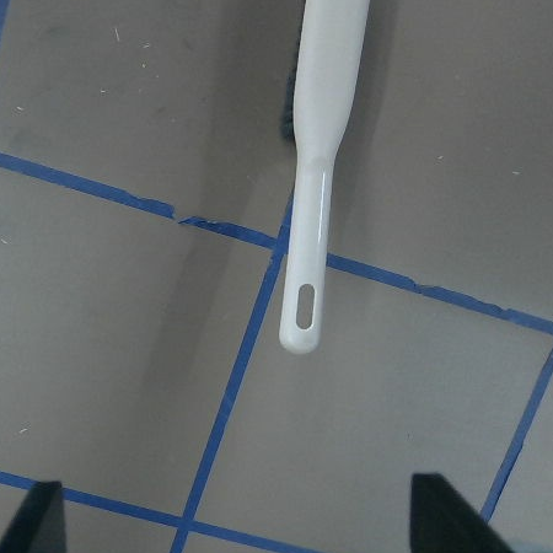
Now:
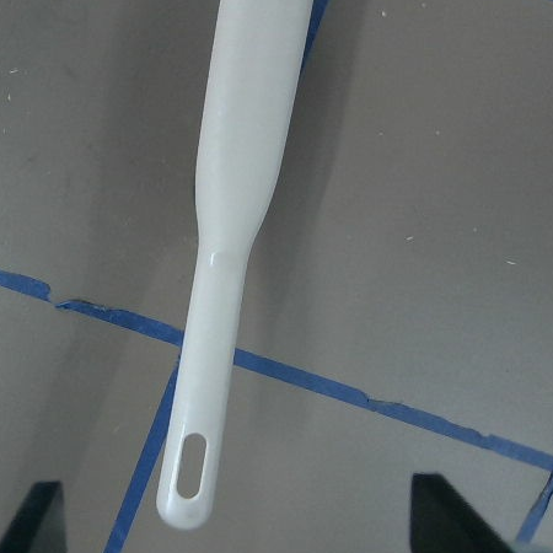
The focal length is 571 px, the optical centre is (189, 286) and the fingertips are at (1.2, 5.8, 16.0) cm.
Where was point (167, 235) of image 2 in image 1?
[261, 163]
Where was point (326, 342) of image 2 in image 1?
[381, 241]
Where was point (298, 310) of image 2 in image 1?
[359, 217]
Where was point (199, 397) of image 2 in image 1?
[308, 259]
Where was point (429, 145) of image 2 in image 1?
[452, 86]
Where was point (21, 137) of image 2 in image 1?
[152, 94]
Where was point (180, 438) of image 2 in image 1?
[296, 287]
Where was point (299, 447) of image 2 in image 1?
[364, 324]
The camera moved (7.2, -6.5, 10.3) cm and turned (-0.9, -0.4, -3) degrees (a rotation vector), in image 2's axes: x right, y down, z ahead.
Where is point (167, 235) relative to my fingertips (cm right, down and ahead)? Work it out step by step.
Same point in image 1: (261, 163)
Lens distortion: small
Without the rotation = (261, 163) rotated by (0.9, 0.4, 3) degrees = (272, 158)
Shift in x = 272 - 167 = 105 px
Pixels from centre = 272 - 189 = 83 px
Depth = (focal length * move right - pixels from centre * move ahead) / shift = (571 * 7.2 - 83 * 10.3) / 105 = (4111.2 - 854.9) / 105 = 3256.3 / 105 = 31.0 cm
Right of the camera = (x - centre x) * depth / focal length = (167 - 189) * 31.0 / 571 = -1.2 cm
Down from the camera = (y - centre y) * depth / focal length = (235 - 286) * 31.0 / 571 = -2.8 cm
From the fingertips = (right, down, depth) - fingertips = (-1.2, -2.8, 31.0) - (1.2, 5.8, 16.0) = (-2.4, -8.6, 15.0) cm
Would the fingertips close on that exact spot? no
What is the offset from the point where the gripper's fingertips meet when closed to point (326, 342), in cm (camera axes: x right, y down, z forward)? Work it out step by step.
Same point in image 1: (381, 241)
Lens distortion: small
Without the rotation = (381, 241) rotated by (0.9, 0.4, 3) degrees = (388, 242)
Shift in y = 242 - 342 = -100 px
Pixels from centre = 242 - 286 = -44 px
Depth = (focal length * move down - pixels from centre * move ahead) / shift = (571 * (-6.5) - (-44) * 10.3) / (-100) = (-3711.5 - (-453.2)) / (-100) = -3258.3 / (-100) = 32.6 cm
Right of the camera = (x - centre x) * depth / focal length = (326 - 189) * 32.6 / 571 = 7.8 cm
Down from the camera = (y - centre y) * depth / focal length = (342 - 286) * 32.6 / 571 = 3.2 cm
From the fingertips = (right, down, depth) - fingertips = (7.8, 3.2, 32.6) - (1.2, 5.8, 16.0) = (6.6, -2.6, 16.6) cm
Would the fingertips close on that exact spot? no
